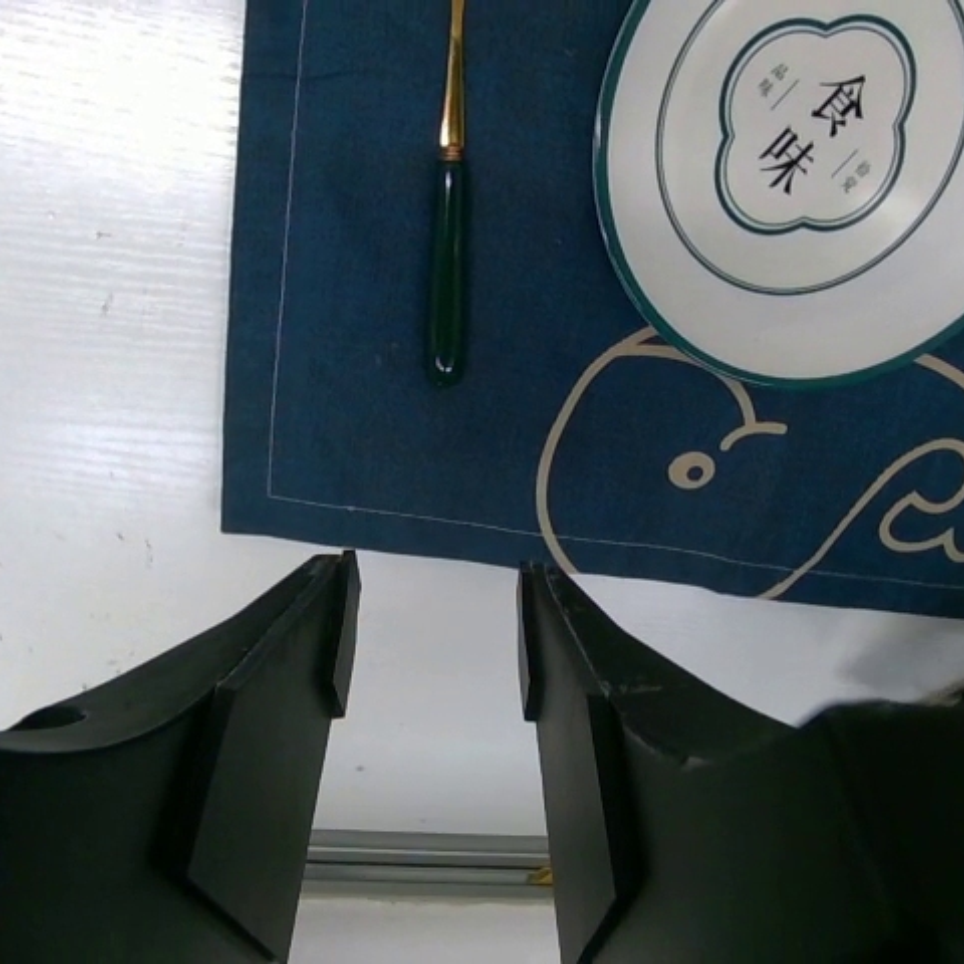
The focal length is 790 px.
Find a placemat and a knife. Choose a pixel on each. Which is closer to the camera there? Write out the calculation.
Placemat: at (587, 450), depth ≈ 33.2 cm
Knife: at (448, 322), depth ≈ 30.0 cm
Comparison: 30.0 < 33.2
Closer: knife
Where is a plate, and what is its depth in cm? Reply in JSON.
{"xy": [828, 175], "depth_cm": 28.9}
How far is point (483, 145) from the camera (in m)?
0.28
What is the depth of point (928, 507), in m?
0.36
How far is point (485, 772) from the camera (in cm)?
41.5
